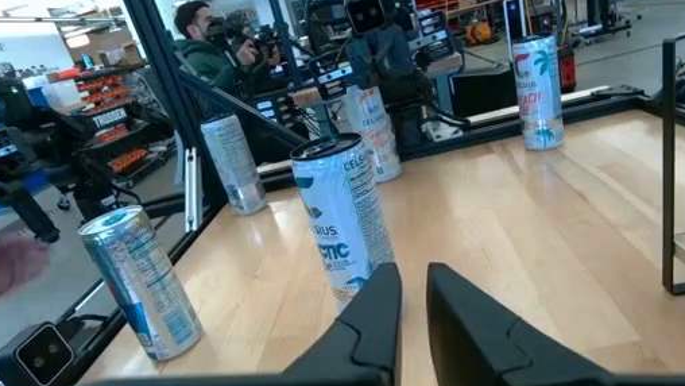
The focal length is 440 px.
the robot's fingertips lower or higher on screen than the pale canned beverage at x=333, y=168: lower
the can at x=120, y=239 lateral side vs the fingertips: left
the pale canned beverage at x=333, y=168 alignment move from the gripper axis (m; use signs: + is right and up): (-0.037, -0.022)
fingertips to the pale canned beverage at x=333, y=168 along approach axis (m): 0.195
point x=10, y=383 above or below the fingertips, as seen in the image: below
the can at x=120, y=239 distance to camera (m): 0.353
